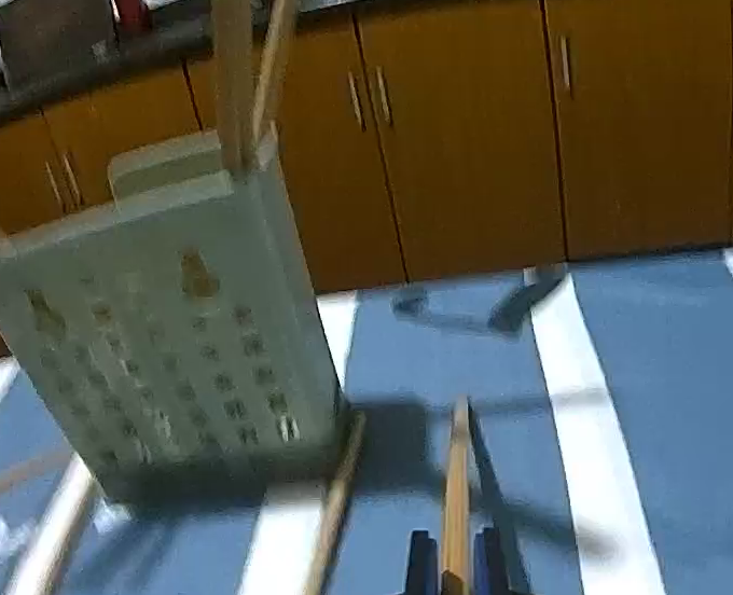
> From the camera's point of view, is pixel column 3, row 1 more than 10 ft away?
No
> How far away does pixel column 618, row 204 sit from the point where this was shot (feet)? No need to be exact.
5
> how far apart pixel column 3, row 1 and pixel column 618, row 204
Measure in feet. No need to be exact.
7
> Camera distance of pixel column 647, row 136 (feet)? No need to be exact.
4
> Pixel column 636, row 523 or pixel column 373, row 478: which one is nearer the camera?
pixel column 636, row 523
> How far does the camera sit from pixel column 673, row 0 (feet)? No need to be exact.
4
